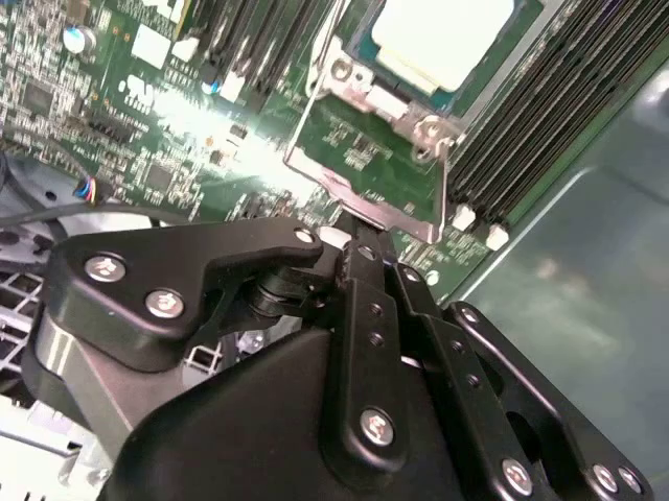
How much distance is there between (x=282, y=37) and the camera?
16.6 centimetres

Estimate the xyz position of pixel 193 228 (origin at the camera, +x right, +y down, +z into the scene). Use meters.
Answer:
(-0.032, -0.004, 0.095)

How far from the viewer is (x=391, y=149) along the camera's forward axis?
0.627 ft

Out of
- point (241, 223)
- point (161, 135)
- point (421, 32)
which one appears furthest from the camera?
point (161, 135)

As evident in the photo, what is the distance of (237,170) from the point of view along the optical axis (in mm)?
196

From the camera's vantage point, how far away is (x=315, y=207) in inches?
8.09

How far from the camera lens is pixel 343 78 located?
0.561 ft

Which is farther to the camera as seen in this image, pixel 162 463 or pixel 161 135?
pixel 161 135

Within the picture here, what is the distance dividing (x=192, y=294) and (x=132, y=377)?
1.7cm

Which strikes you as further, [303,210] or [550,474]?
[303,210]

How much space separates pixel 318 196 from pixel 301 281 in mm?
98

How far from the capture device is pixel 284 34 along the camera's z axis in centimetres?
16.6

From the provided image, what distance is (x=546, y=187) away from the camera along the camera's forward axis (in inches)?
7.81

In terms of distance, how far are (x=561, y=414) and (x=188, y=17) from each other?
16.0 cm

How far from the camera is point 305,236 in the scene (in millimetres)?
117

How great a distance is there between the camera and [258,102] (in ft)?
0.534

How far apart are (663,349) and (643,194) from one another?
0.123 meters

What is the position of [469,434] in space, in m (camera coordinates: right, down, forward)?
(0.024, 0.033, 0.072)

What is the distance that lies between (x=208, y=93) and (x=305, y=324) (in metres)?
0.118

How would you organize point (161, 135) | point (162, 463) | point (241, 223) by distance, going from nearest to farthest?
point (162, 463)
point (241, 223)
point (161, 135)

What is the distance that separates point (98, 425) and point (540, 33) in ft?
0.641

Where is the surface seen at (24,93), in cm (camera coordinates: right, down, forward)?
(-13.4, -6.7, 17.8)

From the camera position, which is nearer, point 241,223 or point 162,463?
point 162,463
